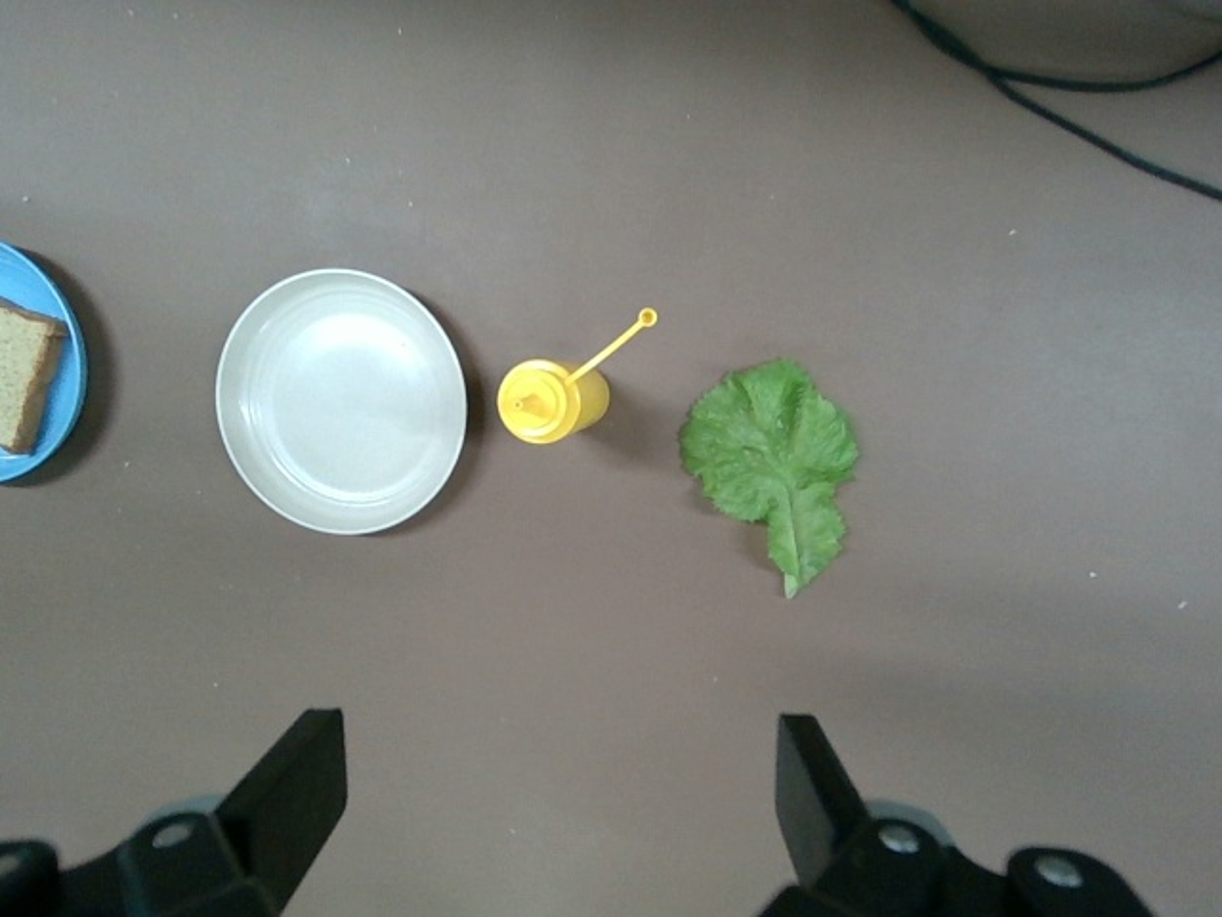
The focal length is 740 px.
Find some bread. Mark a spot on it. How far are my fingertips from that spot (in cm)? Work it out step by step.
Where the fingertips would meet: pixel (567, 730), depth ≈ 16.4 cm
Bread: pixel (31, 339), depth ≈ 57.5 cm
Ahead = object depth − fingertip depth = 57.5 − 16.4 = 41.1 cm
Right of the fingertips ≈ -44.8 cm
Down from the fingertips ≈ -15.6 cm
Distance = √(ahead² + right² + down²) = √(41.1² + (-44.8)² + (-15.6)²) = 62.8 cm
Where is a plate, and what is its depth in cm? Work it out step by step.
Pixel: (340, 392)
Edges: (341, 270), (341, 533)
Apparent size = 533 − 270 = 263 px
True size ≈ 19.9 cm
Distance from the camera = focal length × true size ÷ apparent size = 740 × 19.9 ÷ 263 = 56.0 cm
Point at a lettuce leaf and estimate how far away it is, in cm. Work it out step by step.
Pixel: (766, 444)
Edges: (718, 384), (842, 537)
Apparent size = √((842 − 718)² + (537 − 384)²) = 197 px
True size ≈ 14.2 cm
Distance from the camera = focal length × true size ÷ apparent size = 740 × 14.2 ÷ 197 = 53.3 cm
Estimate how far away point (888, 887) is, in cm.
9.5
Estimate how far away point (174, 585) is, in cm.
61.4
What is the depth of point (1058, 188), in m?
0.500
